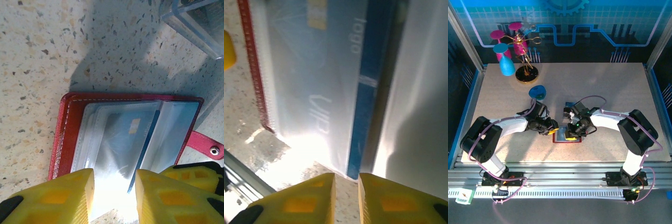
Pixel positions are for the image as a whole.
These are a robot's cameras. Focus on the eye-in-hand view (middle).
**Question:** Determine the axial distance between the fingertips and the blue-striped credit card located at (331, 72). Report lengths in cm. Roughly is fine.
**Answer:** 1 cm

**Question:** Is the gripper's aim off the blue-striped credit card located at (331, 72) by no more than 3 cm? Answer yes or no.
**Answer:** no

